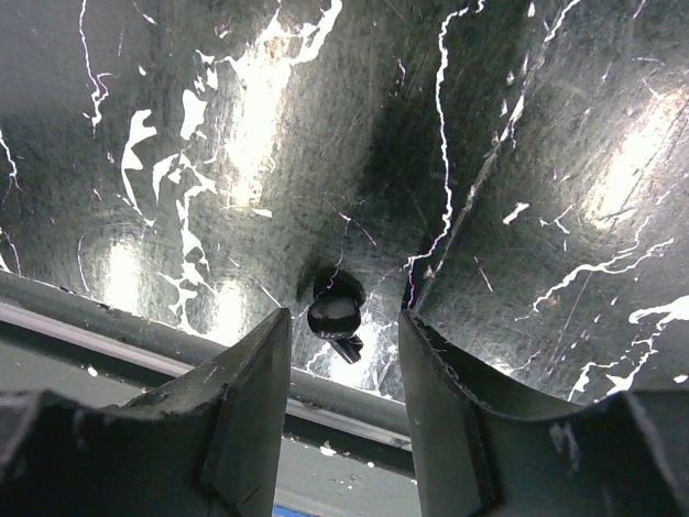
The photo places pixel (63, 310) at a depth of 189 mm.
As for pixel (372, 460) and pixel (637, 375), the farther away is pixel (372, 460).
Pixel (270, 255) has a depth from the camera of 148 mm.
